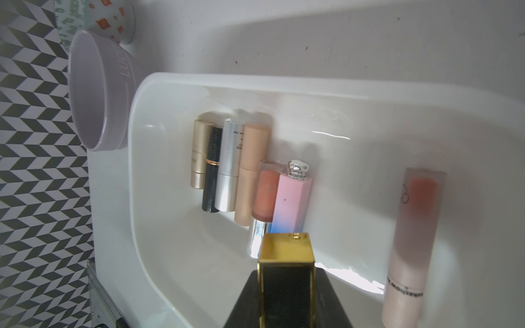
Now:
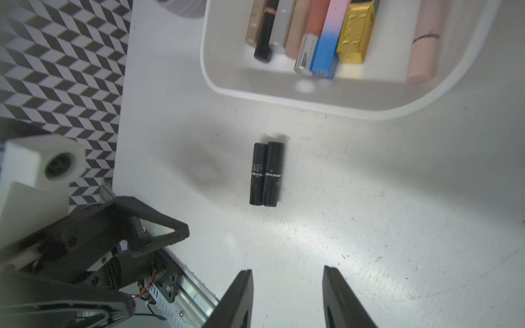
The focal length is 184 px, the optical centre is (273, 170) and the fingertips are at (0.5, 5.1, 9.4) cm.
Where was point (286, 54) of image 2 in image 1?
[236, 221]
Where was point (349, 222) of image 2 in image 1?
out of view
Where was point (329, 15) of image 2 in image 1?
[278, 204]
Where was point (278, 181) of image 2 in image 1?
out of view
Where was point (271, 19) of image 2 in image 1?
[213, 174]
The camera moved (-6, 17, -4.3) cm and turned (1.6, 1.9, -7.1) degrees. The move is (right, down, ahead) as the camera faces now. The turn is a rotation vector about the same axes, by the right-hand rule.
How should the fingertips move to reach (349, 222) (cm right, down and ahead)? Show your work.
Match in image 1: out of view, so can't triangulate
Depth ≈ 19.6 cm
Right of the camera ≈ 8.0 cm
Down from the camera ≈ 5.1 cm
Offset = (right, down, depth) − fingertips = (8.0, 5.1, 19.6) − (0.5, 5.1, 9.4) = (7.5, 0.0, 10.2) cm
Between the fingers? no
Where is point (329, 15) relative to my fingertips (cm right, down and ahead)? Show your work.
Match in image 1: (278, 204)
Lens distortion: small
With the camera's turn undone = (278, 204) rotated by (-1.6, -1.9, 7.1) degrees = (267, 209)
Parallax in y = 209 − 15 = 194 px
Pixels from centre = 209 − 170 = 39 px
Depth = (focal length × move down − pixels from centre × move ahead) ÷ parallax = (184 × 17 − 39 × (-4.3)) ÷ 194 = (3128 − (-167.7)) ÷ 194 = 3295.7 ÷ 194 = 17.0 cm
Right of the camera ≈ 5.1 cm
Down from the camera ≈ -13.5 cm
Offset = (right, down, depth) − fingertips = (5.1, -13.5, 17.0) − (0.5, 5.1, 9.4) = (4.6, -18.6, 7.6) cm
Between the fingers? no
